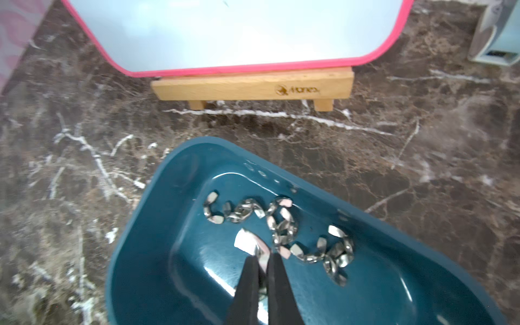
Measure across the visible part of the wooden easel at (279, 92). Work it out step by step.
True size: about 19.0 cm
Endpoints: (159, 99), (351, 88)
Size in the image = sqrt((351 - 159)^2 + (99 - 88)^2) = 192 px
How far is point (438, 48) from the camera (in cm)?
18.4
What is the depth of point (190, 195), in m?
0.20
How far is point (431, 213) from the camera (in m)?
0.16
